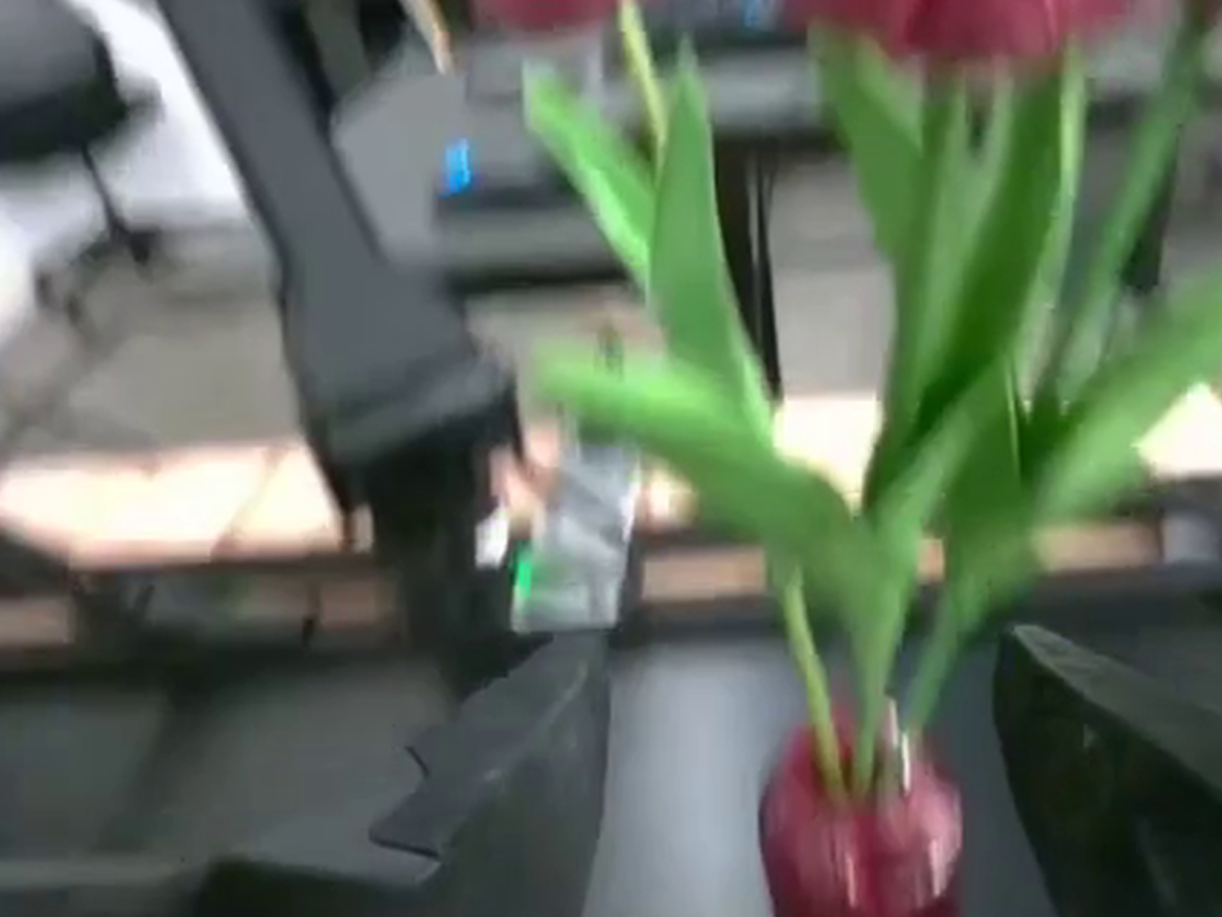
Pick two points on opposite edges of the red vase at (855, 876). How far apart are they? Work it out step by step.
Physical span: about 4.8 cm
Edges: (768, 876), (958, 876)
Span in the image = 958 - 768 = 190 px
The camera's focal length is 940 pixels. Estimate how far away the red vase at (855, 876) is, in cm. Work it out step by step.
Depth = focal length * physical span / span in the image = 940 * 4.8 / 190 = 23.7 cm
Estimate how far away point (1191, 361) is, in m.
0.139
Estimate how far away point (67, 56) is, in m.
2.695
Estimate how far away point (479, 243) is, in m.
0.691
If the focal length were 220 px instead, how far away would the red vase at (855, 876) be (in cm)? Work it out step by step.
Depth = focal length * physical span / span in the image = 220 * 4.8 / 190 = 5.6 cm
